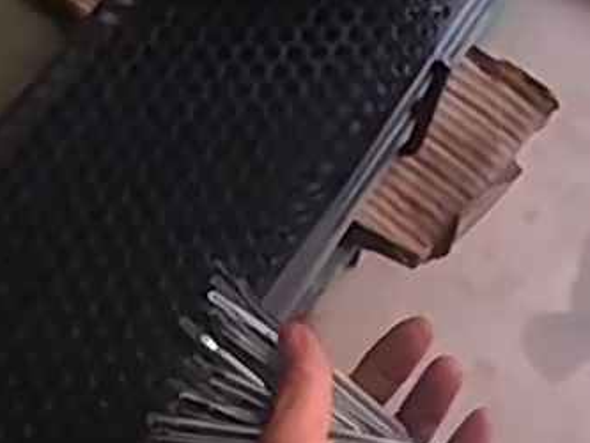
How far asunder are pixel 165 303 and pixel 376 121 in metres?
0.13

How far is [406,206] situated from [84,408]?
0.20 metres

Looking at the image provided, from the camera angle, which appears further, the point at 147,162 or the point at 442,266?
the point at 442,266

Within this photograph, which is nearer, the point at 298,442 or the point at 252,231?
the point at 298,442

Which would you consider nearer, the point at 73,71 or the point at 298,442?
the point at 298,442

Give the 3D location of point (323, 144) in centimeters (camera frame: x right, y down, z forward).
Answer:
(1.2, -3.3, 44.6)

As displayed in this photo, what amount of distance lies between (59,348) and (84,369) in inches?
0.53

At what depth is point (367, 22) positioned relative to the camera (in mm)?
460

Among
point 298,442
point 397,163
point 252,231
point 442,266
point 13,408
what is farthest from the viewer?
point 442,266

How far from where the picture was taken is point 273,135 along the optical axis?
17.29 inches

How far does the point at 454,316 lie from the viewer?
109.5cm

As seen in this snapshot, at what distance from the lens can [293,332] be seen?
1.245 feet

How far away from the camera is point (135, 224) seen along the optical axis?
1.372 ft

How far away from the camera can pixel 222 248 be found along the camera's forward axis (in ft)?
1.36

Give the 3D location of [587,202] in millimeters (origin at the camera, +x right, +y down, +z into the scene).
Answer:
(325, -21, 1180)

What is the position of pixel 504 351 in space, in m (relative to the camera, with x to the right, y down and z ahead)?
(0.218, 0.137, 1.101)

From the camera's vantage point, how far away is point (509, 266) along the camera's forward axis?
1131mm

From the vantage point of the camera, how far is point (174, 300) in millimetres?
402

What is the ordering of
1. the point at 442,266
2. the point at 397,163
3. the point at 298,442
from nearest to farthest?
the point at 298,442, the point at 397,163, the point at 442,266

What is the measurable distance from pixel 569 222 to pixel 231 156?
806 millimetres

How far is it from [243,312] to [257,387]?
1.28 inches

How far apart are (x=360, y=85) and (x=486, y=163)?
10.5 cm

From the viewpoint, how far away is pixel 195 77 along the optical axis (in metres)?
0.45
